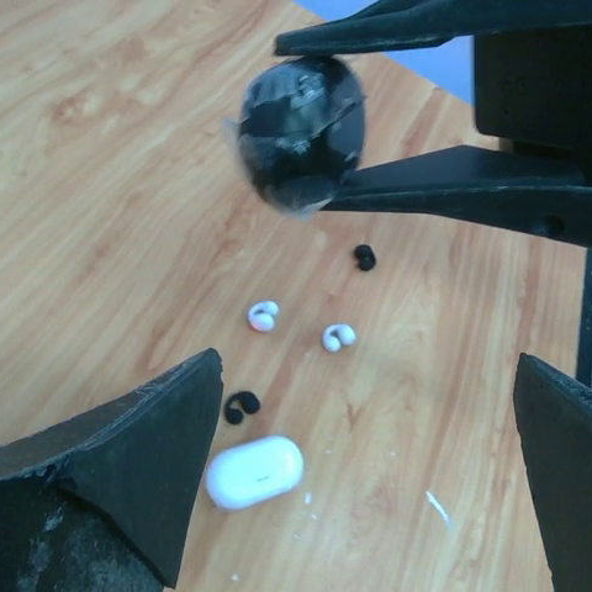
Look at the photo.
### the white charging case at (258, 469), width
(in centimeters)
Roughly 3.9cm.

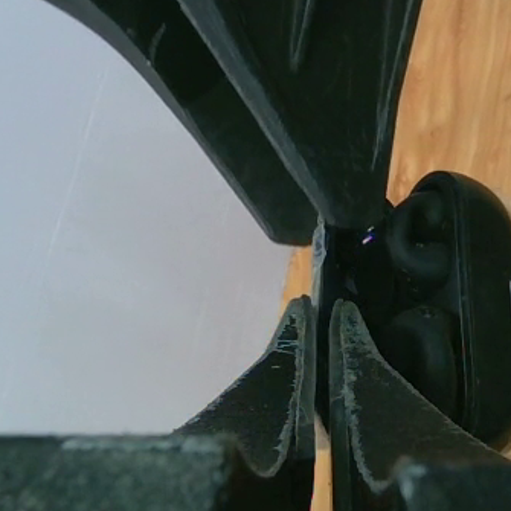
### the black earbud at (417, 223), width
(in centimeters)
Roughly 1.3cm.

